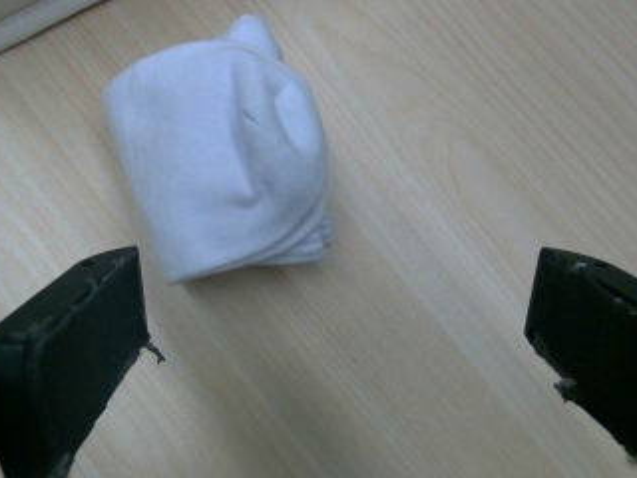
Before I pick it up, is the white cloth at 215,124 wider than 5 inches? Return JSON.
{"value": false}
